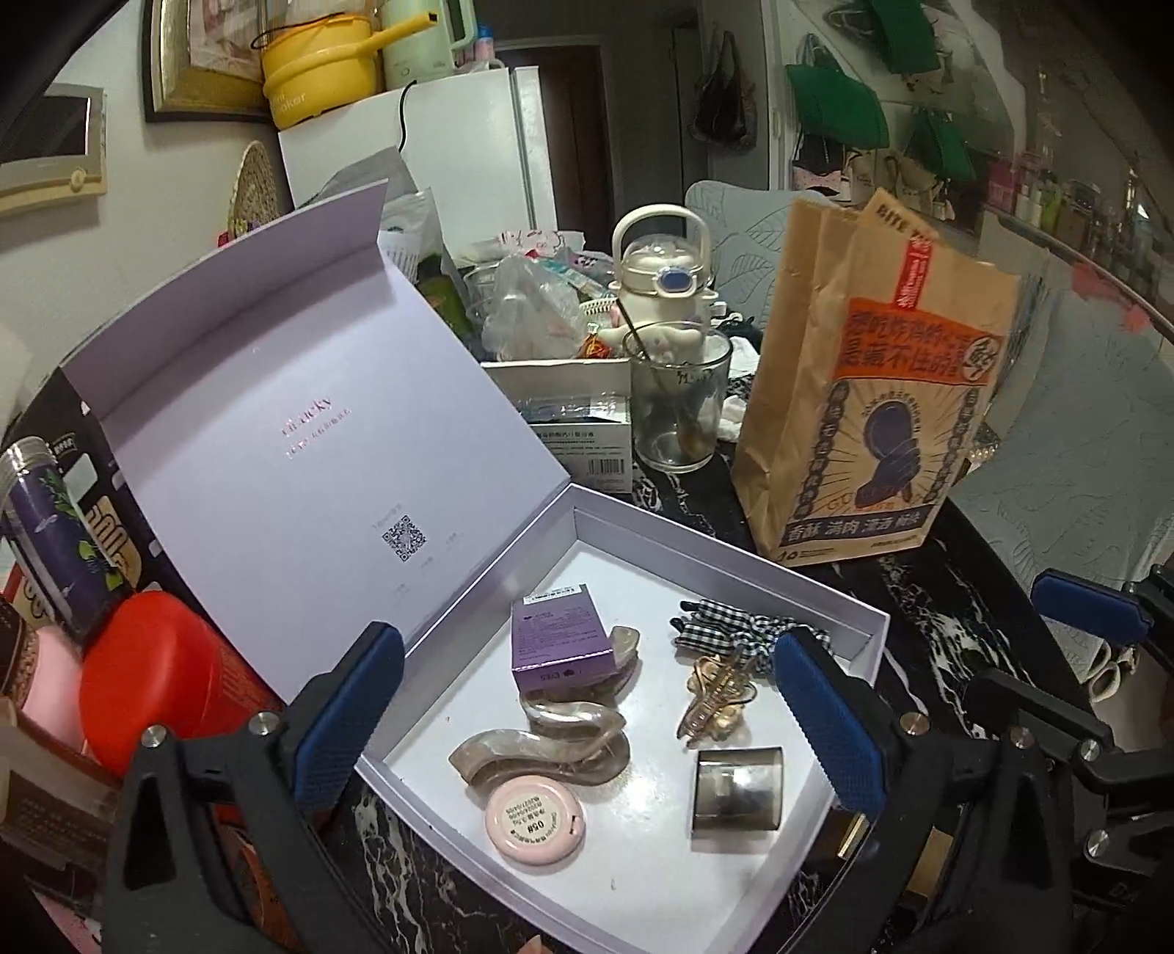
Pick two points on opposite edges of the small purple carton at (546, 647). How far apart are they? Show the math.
Real span ≈ 5.1 cm
Opposite edges: (511, 659), (604, 628)
Span in the image = √((604 − 511)² + (659 − 628)²) = 98 px
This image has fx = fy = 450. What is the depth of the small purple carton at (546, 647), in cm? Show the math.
Distance from the camera = focal length × real span / span in the image = 450 × 5.1 / 98 = 23.4 cm
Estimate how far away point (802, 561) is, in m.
0.296
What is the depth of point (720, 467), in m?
0.386
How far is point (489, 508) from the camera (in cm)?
26.4
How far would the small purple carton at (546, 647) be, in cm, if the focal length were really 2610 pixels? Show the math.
Distance from the camera = focal length × real span / span in the image = 2610 × 5.1 / 98 = 135.8 cm
